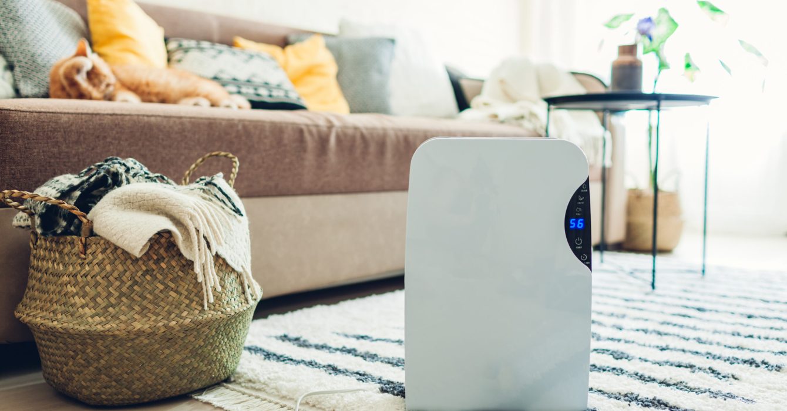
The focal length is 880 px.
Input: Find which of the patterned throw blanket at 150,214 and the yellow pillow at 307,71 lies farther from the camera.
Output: That's the yellow pillow.
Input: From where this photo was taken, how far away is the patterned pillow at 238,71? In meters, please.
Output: 2.22 meters from the camera.
